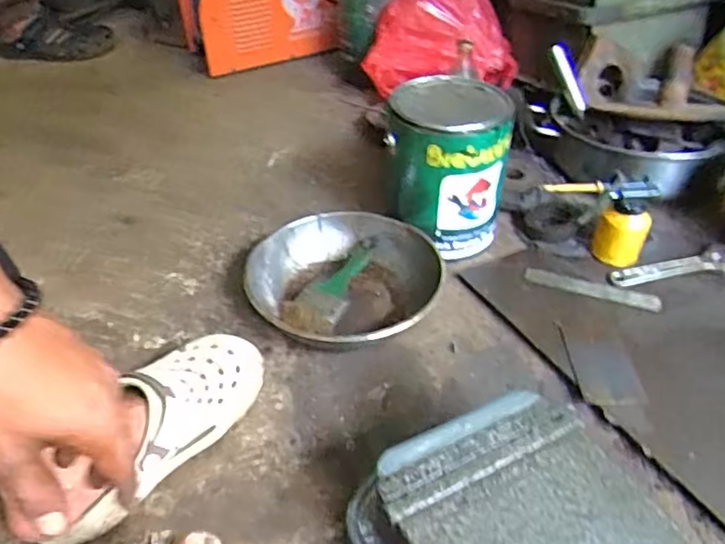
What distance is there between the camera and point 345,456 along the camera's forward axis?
2.083ft

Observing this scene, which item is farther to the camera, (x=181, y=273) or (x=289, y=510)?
(x=181, y=273)

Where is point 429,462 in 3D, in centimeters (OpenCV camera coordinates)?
(5.4, 15.2, 49.0)

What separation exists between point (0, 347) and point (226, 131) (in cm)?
103.0

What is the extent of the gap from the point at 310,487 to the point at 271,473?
0.04 meters

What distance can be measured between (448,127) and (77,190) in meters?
0.70

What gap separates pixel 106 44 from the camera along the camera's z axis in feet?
5.10

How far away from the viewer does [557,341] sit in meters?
0.74

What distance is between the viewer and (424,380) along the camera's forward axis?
28.03 inches

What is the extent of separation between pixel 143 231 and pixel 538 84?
0.80m

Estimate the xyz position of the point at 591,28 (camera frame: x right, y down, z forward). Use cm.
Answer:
(39.3, -41.6, 104.6)

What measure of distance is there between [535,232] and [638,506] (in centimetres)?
52.1

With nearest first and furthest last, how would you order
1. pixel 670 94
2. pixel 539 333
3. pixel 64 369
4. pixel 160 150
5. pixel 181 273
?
pixel 64 369 < pixel 539 333 < pixel 181 273 < pixel 670 94 < pixel 160 150

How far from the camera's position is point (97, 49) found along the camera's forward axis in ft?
5.09

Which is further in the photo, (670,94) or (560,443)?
(670,94)

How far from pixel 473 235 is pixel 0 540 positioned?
0.65 meters

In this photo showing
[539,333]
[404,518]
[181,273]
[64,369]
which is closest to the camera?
[64,369]

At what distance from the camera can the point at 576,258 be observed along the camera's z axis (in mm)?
873

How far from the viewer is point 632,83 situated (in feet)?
3.73

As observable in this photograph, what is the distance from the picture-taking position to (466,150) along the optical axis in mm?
758

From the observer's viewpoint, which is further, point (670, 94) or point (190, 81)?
point (190, 81)

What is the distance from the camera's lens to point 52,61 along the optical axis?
61.70 inches

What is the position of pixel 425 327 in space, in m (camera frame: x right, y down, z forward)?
(0.079, 0.070, 0.770)
